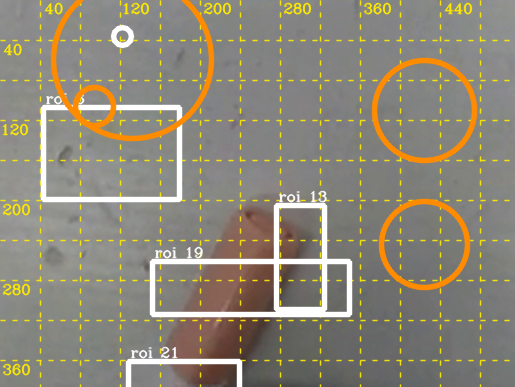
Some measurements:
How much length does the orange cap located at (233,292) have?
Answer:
The span of the orange cap located at (233,292) along its longest direction is 3.4 cm.
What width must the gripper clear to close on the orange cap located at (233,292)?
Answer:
The width across the orange cap located at (233,292) works out to 1.4 cm.
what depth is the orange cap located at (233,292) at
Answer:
The depth of the orange cap located at (233,292) is 15.5 cm.
